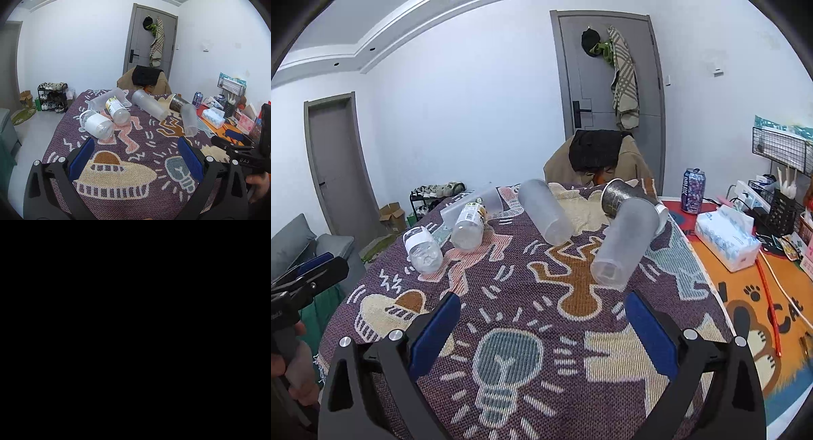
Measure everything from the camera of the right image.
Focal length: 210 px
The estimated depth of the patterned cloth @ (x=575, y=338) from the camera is 217 mm.
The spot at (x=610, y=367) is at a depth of 178 mm.
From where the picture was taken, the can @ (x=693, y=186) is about 412 mm away.
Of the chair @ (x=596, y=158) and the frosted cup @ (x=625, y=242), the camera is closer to the frosted cup.
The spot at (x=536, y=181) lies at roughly 500 mm from the camera.
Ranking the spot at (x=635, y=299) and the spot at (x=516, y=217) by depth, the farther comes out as the spot at (x=516, y=217).
